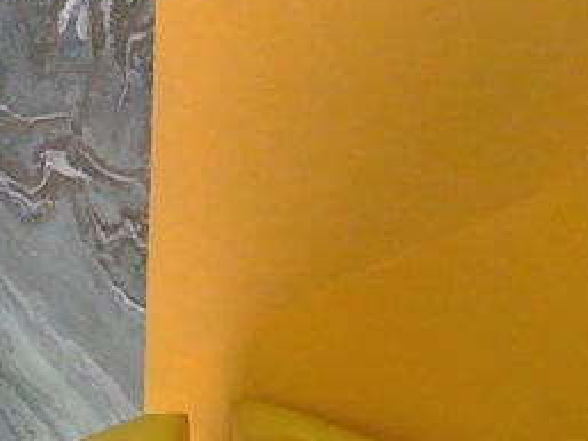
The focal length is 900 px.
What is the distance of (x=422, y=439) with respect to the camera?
80 mm

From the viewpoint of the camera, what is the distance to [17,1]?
0.12 metres

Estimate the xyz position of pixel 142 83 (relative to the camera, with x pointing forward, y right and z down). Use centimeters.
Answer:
(10.3, -1.8, -1.6)

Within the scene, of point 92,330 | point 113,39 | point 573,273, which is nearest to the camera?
point 573,273

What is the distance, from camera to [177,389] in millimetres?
104

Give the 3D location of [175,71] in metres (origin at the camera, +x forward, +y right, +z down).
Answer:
(0.092, -0.013, -0.016)

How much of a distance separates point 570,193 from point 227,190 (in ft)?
0.12

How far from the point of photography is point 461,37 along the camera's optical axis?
6.9 cm

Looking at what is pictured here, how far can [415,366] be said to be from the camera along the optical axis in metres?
0.08

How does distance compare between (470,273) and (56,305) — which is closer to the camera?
(470,273)

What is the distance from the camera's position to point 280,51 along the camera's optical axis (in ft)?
0.27

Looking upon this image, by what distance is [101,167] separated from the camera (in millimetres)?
114

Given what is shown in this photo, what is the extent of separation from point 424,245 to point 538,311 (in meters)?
0.01

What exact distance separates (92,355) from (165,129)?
0.153ft

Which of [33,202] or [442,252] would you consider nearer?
[442,252]

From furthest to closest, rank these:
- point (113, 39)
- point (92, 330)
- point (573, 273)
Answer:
point (92, 330) > point (113, 39) > point (573, 273)

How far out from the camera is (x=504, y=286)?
0.235 feet

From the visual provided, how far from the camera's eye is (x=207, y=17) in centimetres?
8.7

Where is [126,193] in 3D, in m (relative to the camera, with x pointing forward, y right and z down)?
(0.112, -0.021, -0.004)

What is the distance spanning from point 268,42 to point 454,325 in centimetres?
3.0

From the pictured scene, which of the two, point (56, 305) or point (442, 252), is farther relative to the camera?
point (56, 305)
